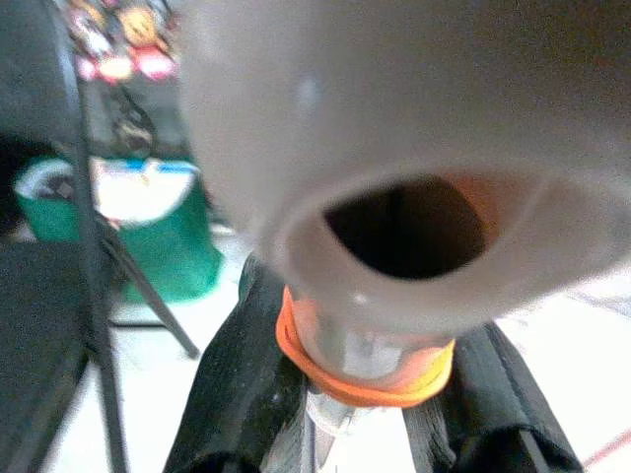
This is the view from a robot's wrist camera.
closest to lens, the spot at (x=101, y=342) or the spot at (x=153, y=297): the spot at (x=101, y=342)
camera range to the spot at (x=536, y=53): 4.5 centimeters
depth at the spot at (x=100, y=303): 46.3 centimeters
